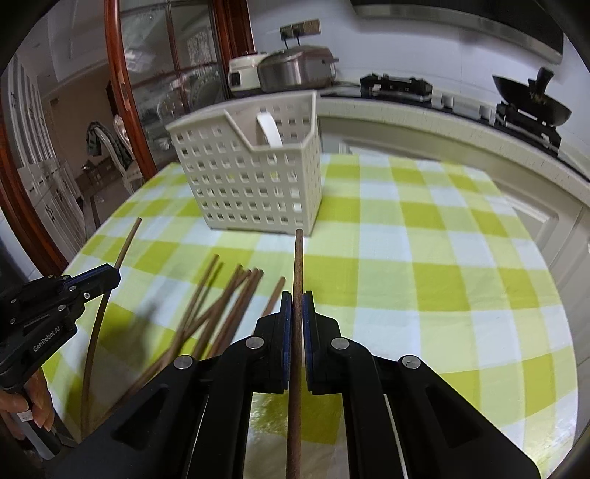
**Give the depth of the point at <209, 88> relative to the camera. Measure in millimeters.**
1117 millimeters

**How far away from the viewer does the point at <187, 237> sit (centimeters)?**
28.8 centimeters

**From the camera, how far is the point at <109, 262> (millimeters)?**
272 millimeters

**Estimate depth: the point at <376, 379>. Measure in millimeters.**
60 millimeters

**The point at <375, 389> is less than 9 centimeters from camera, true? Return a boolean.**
true

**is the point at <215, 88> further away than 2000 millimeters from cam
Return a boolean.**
false

